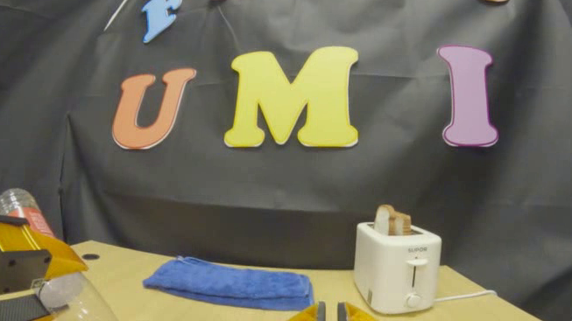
1. For this image, determine the depth of the folded blue cloth seen at [226, 283]. Tell me briefly.
Roughly 58.6 cm from the viewpoint.
2. Estimate the real-world distance between pixel [491, 209] and the folded blue cloth seen at [226, 283]. Tell me briefly.
About 69.7 cm apart.
3. What's the distance to the white toaster seen at [396, 267] from the camera position? Tell me briefly.
It's about 43.7 cm away.
4. Depth of pixel [408, 85] from the viewer? Tell me briefly.
It's 69.2 cm away.
5. How far back from the lens is pixel [443, 171]? Tell me briefly.
Close to 65.6 cm.
6. Not the pixel distance, the real one: how far is the white toaster seen at [396, 267] from pixel [541, 315]? Tell me briefly.
Roughly 64.8 cm.
7. Estimate the distance between the camera and pixel [541, 315]. Tell me briefly.
About 48.3 cm from the camera.
8. Range to pixel [491, 209]? Tell me briefly.
60.3 cm.
